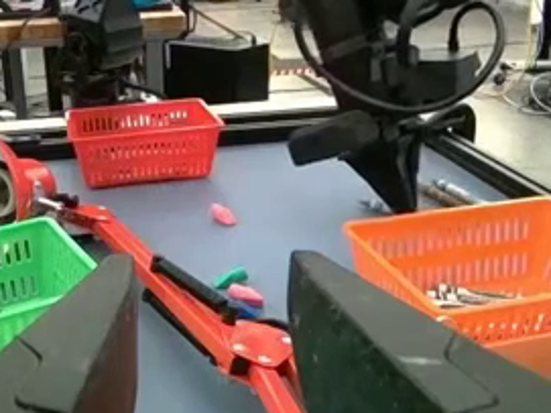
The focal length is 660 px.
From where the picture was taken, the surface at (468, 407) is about 0.065 metres away.
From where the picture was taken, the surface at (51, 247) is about 0.423 metres away.
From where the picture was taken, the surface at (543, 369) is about 0.363 metres away.
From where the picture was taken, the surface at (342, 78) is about 0.543 metres away.
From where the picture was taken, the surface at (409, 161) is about 0.574 metres away.
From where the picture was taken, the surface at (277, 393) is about 0.310 metres away.
